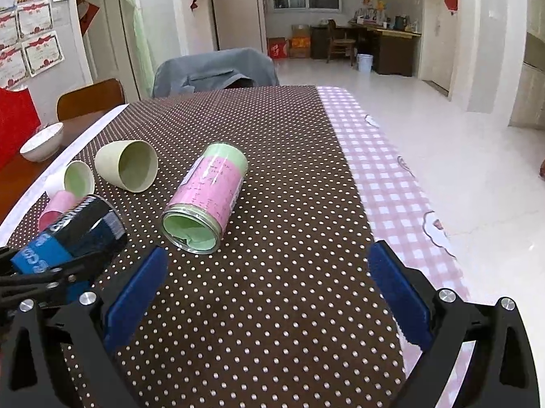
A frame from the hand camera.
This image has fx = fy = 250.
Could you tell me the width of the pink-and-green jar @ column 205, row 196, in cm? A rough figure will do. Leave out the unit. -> 6
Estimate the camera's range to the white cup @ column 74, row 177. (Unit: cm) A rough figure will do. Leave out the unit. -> 33
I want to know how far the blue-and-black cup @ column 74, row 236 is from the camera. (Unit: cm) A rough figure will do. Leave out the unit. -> 15
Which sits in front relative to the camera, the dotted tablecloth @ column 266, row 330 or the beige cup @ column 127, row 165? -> dotted tablecloth
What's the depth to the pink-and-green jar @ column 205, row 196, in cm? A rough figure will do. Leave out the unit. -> 25
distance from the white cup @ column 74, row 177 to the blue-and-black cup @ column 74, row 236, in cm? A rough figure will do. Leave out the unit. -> 25
